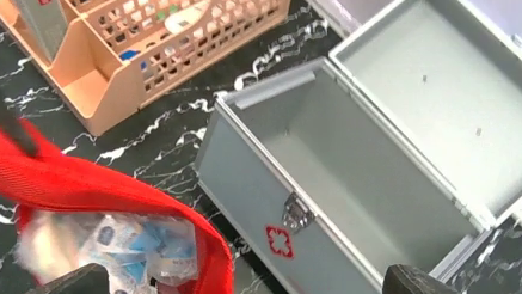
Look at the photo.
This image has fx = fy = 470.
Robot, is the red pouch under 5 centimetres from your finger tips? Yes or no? No.
